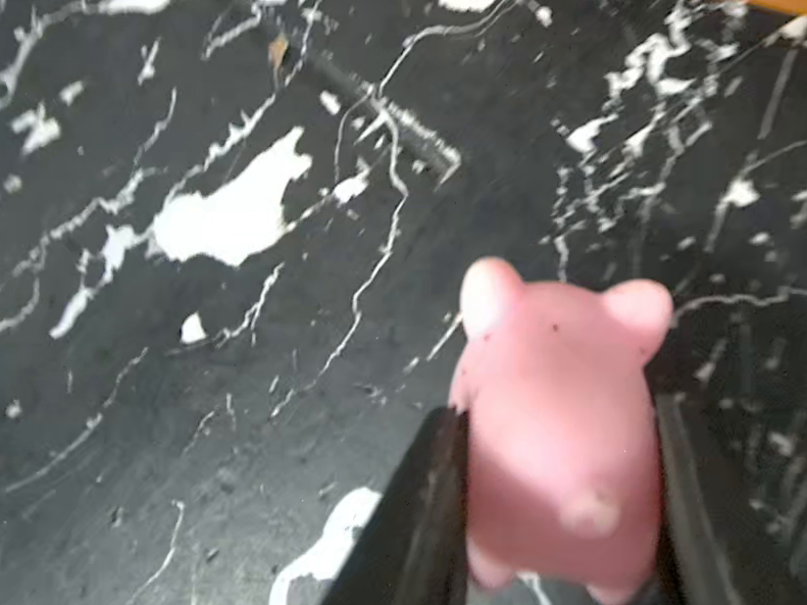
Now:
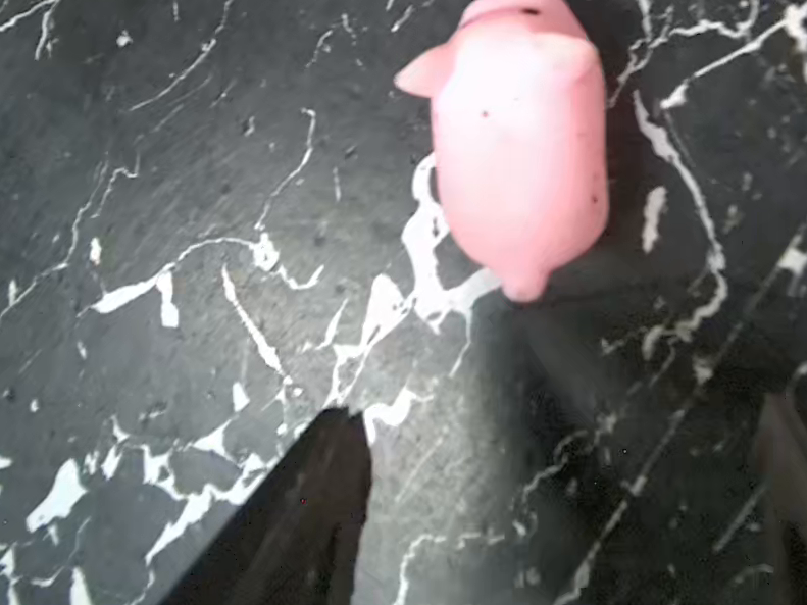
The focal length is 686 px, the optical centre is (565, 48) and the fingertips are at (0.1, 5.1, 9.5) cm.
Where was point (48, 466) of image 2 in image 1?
out of view
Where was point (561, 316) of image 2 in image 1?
out of view
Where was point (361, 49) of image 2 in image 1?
[239, 434]
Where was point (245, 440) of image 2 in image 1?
out of view
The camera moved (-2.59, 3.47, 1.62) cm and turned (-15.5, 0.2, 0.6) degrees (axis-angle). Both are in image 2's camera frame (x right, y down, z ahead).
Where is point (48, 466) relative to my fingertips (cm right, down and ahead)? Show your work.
Match in image 1: out of view, so can't triangulate
Estimated depth: about 13.6 cm
Right of the camera: about -10.3 cm
Down from the camera: about 7.8 cm
Offset = (right, down, depth) - fingertips = (-10.3, 7.8, 13.6) - (0.1, 5.1, 9.5) = (-10.4, 2.7, 4.1) cm
Between the fingers? no
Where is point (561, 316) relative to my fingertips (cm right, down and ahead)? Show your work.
Match in image 1: out of view, so can't triangulate
Estimated depth: about 12.6 cm
Right of the camera: about -0.1 cm
Down from the camera: about 4.6 cm
Offset = (right, down, depth) - fingertips = (-0.1, 4.6, 12.6) - (0.1, 5.1, 9.5) = (-0.2, -0.5, 3.1) cm
Between the fingers? no
